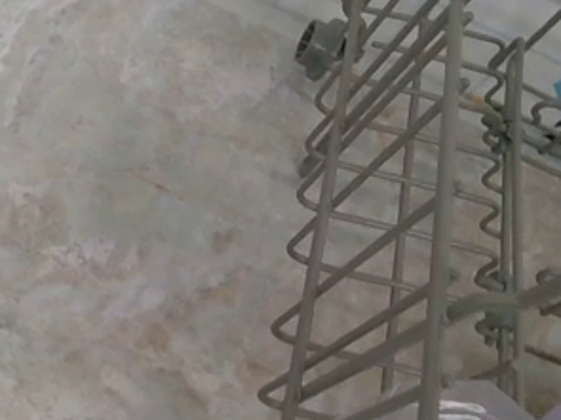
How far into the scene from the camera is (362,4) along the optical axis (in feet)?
1.170

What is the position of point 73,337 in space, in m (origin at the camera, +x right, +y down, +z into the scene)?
(-0.088, 0.054, 0.309)

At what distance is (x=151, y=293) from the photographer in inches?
13.16

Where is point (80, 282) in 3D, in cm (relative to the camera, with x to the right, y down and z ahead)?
(-8.8, 3.2, 32.2)

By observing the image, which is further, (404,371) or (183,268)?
(404,371)

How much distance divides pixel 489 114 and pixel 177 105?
0.573 feet

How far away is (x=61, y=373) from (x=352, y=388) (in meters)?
0.137

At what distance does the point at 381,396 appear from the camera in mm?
359

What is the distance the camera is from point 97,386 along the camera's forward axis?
0.303 m

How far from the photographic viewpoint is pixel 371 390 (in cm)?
36.1

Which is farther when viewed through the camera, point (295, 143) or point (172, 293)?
point (295, 143)

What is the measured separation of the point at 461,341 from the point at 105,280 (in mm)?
189

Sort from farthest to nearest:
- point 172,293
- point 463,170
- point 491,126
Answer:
point 463,170 > point 491,126 > point 172,293

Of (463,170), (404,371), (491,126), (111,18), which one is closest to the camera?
(404,371)

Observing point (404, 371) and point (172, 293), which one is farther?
point (404, 371)

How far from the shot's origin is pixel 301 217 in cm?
39.2

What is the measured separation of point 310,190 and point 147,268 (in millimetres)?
107

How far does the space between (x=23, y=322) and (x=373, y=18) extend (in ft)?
0.962

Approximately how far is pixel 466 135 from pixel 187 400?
0.783ft

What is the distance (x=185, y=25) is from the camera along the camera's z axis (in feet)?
1.381

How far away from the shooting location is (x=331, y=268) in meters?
0.379

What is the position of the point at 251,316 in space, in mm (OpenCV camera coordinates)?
(-14, 50, 351)

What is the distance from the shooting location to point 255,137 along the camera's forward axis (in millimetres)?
404
